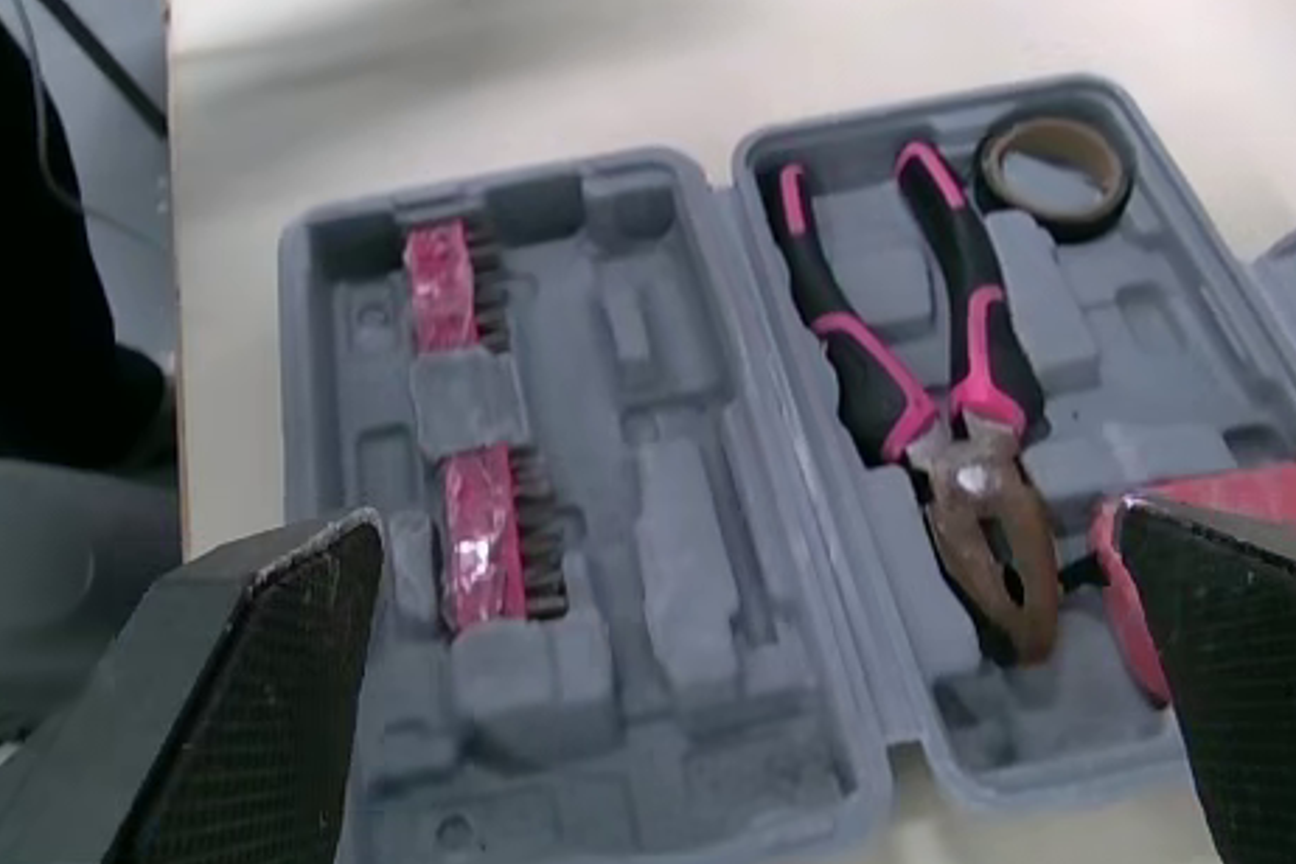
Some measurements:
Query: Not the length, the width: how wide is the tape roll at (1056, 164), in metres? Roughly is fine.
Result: about 0.04 m
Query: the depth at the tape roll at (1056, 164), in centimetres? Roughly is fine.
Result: about 32 cm
